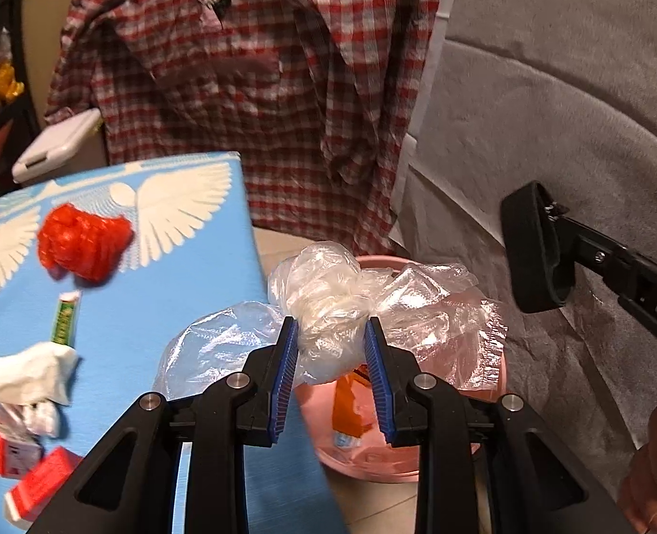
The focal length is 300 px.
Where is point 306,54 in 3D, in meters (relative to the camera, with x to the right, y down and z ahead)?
(-0.035, -0.322, 0.365)

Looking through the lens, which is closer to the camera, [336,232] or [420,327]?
[420,327]

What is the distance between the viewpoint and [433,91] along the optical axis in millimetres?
317

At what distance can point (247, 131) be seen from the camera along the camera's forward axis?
1.823ft

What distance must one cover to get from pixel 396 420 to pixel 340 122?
1.488ft

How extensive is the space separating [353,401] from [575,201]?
408 millimetres

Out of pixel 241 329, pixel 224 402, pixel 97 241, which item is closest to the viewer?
pixel 224 402

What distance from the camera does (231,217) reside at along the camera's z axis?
0.981 ft

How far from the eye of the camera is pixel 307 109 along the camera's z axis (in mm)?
487

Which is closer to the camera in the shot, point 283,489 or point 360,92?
point 283,489

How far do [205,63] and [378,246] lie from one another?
1.663ft

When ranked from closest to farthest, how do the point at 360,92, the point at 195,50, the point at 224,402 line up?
the point at 224,402 < the point at 360,92 < the point at 195,50

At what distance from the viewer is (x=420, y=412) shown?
6.8 cm

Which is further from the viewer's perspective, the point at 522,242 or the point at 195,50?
the point at 195,50

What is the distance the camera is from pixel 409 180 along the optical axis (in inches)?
16.07

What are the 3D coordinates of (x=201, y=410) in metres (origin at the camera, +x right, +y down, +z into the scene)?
(-0.033, 0.037, 0.064)

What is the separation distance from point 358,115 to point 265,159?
0.277 metres

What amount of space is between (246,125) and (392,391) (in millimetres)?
596

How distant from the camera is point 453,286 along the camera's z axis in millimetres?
142

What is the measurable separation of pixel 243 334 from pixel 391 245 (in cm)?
42.1

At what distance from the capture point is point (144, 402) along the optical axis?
6.4 centimetres

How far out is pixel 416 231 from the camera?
419 millimetres

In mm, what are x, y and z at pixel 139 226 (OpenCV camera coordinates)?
(-214, -42, 283)
